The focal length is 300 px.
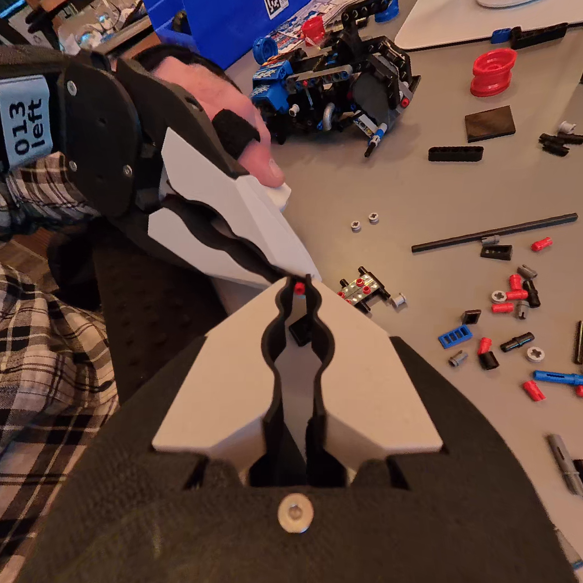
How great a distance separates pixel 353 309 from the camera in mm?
107

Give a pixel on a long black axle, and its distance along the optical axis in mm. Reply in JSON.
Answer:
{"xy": [492, 232], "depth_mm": 193}

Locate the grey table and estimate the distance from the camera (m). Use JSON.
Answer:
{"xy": [405, 184], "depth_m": 0.249}

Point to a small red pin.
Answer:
(298, 288)

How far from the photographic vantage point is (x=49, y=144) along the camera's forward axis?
0.17 meters

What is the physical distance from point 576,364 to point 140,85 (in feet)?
0.82

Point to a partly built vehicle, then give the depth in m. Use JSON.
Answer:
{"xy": [332, 89], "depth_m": 0.282}

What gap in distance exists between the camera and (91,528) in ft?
0.16

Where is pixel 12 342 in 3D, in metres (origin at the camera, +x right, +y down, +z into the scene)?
(-0.218, 0.041, 0.236)

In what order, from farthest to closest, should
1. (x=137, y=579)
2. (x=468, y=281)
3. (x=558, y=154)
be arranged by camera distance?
(x=558, y=154) > (x=468, y=281) > (x=137, y=579)

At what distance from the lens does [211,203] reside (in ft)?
0.50

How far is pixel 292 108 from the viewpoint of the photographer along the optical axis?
0.29 metres

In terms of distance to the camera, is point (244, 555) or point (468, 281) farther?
point (468, 281)

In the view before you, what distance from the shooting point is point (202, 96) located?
0.572ft

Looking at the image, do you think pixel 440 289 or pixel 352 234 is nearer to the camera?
pixel 440 289

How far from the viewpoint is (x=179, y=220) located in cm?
16.7

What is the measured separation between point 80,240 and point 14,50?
437 millimetres

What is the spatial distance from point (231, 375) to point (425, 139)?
10.98 inches

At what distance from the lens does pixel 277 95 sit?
295 millimetres

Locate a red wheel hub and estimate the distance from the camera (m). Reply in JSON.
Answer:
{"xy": [492, 72], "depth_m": 0.249}

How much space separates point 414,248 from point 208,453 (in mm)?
191

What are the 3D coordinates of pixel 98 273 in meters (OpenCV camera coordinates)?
(-0.196, -0.017, 0.309)
